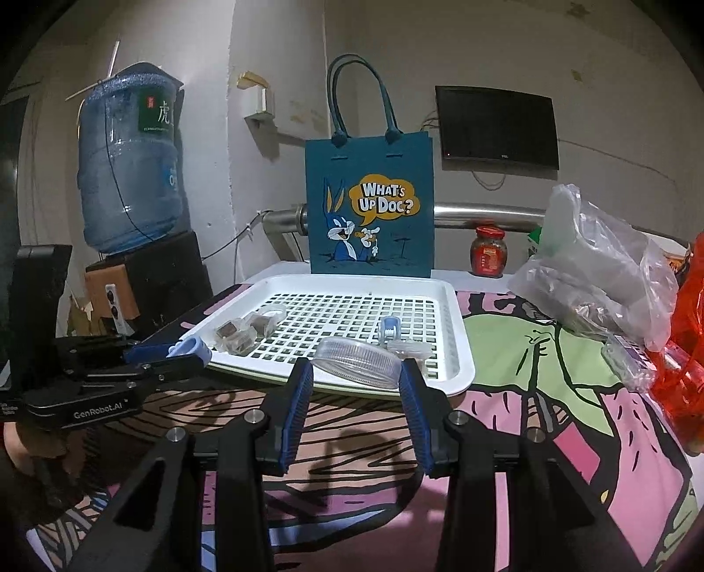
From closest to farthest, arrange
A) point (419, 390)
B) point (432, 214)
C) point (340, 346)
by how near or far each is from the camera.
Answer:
point (419, 390), point (340, 346), point (432, 214)

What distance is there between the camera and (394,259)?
53.6 cm

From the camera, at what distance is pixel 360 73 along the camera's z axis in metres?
1.332

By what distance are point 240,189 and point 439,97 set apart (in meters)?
1.353

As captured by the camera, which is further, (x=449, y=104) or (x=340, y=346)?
(x=449, y=104)

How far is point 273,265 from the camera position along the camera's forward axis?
0.687m

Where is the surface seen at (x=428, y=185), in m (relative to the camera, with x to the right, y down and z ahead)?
(0.140, -0.207, 0.466)

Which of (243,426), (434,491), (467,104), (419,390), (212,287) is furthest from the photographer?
(467,104)

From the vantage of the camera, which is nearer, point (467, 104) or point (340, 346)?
point (340, 346)

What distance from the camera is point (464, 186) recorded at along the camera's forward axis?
1.456 meters

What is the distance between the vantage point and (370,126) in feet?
4.830

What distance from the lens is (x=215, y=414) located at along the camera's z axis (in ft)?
0.707

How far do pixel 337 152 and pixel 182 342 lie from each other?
18.34 inches

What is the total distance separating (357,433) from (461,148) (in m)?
1.602

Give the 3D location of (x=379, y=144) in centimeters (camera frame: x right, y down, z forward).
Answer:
(5.2, -29.9, 47.6)

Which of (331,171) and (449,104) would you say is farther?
(449,104)

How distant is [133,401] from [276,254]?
2.239ft

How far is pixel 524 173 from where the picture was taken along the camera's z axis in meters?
1.297

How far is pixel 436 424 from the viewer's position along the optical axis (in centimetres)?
7.3

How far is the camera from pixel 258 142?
0.607m

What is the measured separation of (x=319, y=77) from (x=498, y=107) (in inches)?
40.66

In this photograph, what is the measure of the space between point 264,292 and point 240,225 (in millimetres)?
245

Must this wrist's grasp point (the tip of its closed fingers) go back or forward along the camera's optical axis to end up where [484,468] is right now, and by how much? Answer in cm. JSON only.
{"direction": "back", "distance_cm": 7.8}

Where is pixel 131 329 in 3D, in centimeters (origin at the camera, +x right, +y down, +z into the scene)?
(-44.3, 6.8, 40.0)

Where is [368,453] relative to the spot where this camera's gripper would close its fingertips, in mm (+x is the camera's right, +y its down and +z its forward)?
(10, 83, 51)

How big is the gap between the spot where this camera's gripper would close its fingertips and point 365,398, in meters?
0.122

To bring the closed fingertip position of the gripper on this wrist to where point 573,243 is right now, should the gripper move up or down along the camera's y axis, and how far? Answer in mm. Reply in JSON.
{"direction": "up", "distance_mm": 109}
